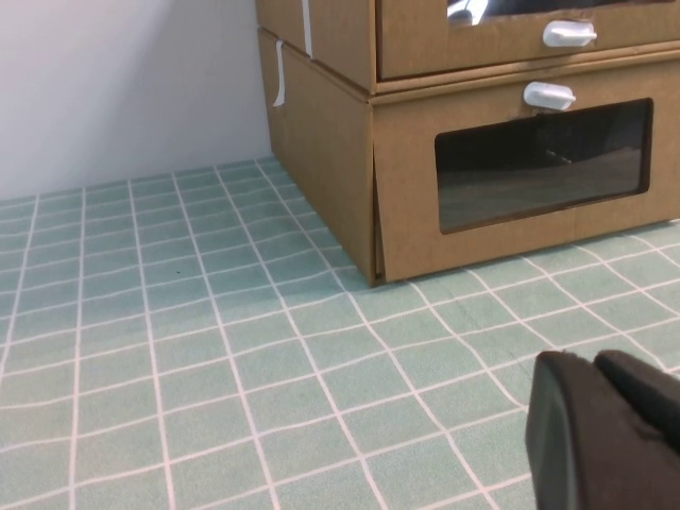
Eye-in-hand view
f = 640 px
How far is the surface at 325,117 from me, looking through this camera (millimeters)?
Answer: It's about 531 millimeters away.
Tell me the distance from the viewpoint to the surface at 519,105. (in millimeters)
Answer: Depth: 460 millimeters.
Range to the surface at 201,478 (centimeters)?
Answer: I'd estimate 33.3 centimeters.
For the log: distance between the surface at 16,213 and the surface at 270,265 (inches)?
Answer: I get 12.0 inches.
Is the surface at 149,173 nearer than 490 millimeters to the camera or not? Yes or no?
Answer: no
